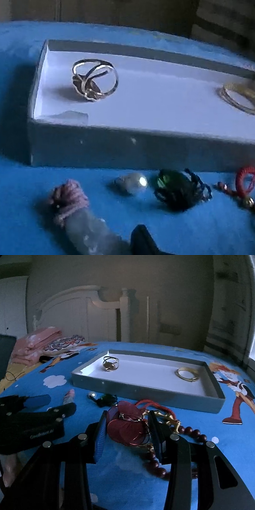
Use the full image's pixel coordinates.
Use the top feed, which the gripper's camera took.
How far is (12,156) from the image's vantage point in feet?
0.541

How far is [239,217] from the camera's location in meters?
0.162

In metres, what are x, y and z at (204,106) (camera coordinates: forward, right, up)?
(0.280, 0.084, 0.024)

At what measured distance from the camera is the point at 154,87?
0.289 metres

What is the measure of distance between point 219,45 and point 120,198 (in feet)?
2.404

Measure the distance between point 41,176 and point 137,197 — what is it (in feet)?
0.197

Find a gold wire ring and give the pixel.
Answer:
[95, 79]

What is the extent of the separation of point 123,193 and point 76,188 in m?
0.035

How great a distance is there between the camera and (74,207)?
0.413ft

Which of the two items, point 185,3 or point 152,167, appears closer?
point 152,167

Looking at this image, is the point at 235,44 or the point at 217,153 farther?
the point at 235,44

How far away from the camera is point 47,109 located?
0.701ft

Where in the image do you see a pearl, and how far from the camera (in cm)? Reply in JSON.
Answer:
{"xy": [132, 181], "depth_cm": 15.5}

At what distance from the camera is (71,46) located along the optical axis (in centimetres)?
29.1

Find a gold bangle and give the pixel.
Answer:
[242, 96]

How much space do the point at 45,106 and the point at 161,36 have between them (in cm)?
38.6

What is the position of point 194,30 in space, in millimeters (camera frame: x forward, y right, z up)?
(826, 231, 319)

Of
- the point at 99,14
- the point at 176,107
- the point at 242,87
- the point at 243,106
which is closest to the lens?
the point at 176,107

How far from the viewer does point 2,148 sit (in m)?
0.169

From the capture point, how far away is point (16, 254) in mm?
109

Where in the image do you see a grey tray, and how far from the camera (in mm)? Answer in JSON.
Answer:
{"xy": [150, 150], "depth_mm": 169}
